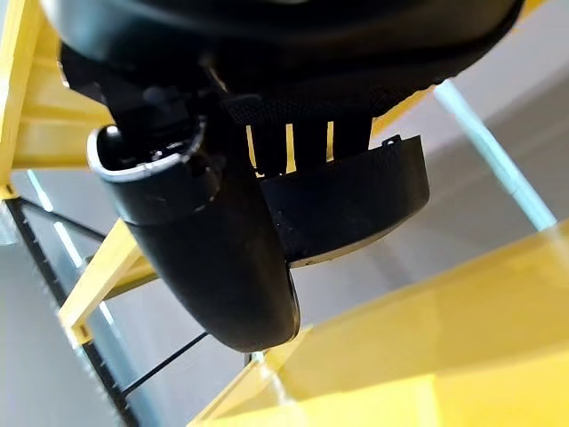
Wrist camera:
the surface at 324,171 observed depth: 87 millimetres
viewer distance to the surface at 412,168: 98 millimetres
Euclidean distance the surface at 334,204 to the surface at 412,168: 34 millimetres
